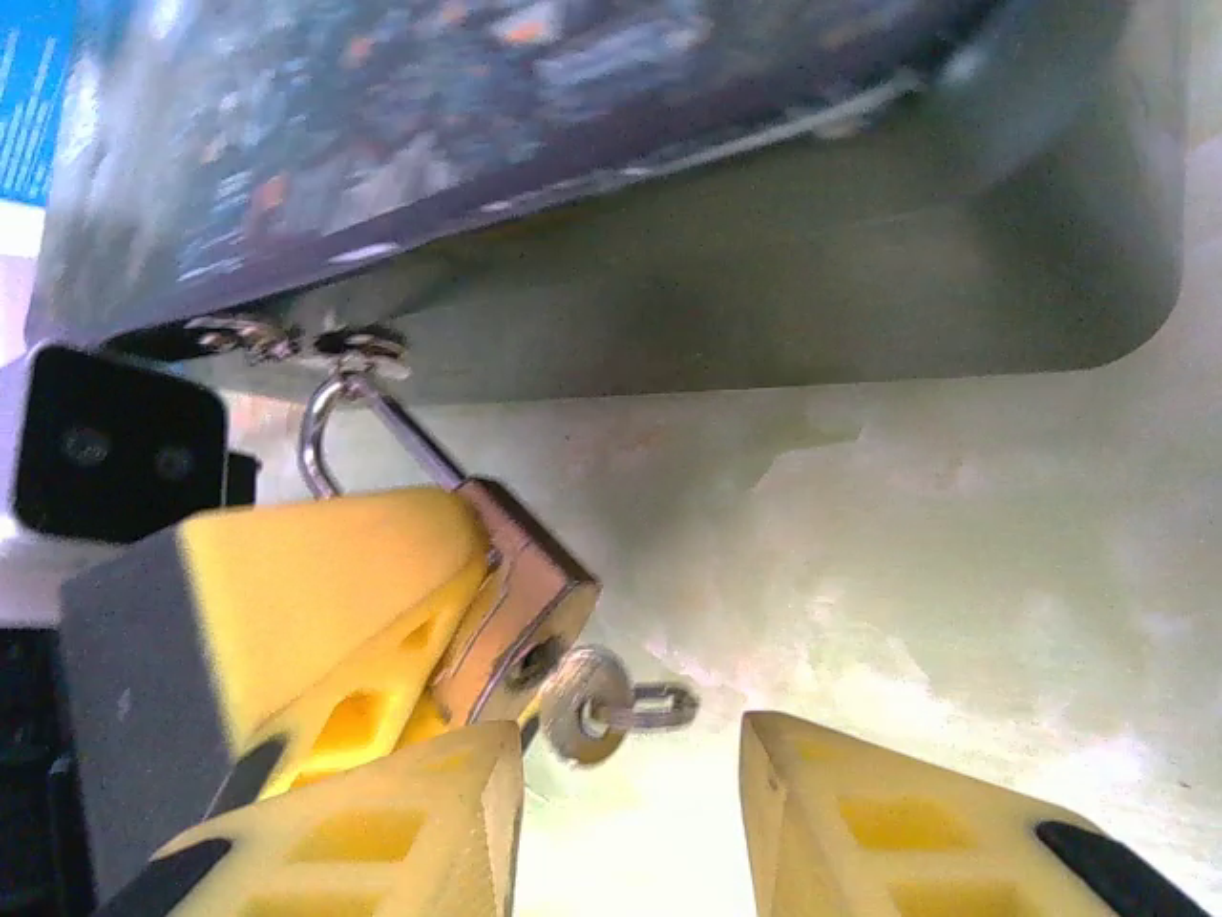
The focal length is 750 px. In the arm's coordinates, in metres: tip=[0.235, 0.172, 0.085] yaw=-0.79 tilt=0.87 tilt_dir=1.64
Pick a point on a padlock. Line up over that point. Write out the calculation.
Padlock: pixel (512, 602)
Going straight down, the gripper lands at: (876, 662)
Error right in the image: about -0.016 m
Error up in the image: about 0.018 m
Image right, in the arm's axes = (cos(yaw), sin(yaw)) = (cos(-0.79), sin(-0.79)) = (0.704, -0.710)
Image up, in the arm's axes = (-sin(yaw), cos(yaw)) = (0.710, 0.704)
Move = error right * image right + error up * image up = -0.016 * (0.704, -0.710) + 0.018 * (0.710, 0.704) = (0.002, 0.024) m
Target = tip + move = (0.235, 0.172) + (0.002, 0.024) = (0.237, 0.196) m
Length of the move = sqrt(0.002^2 + 0.024^2) = 0.024 m
Lined up before the move (within 0.02 m)? 0.024 >= 0.02, so no
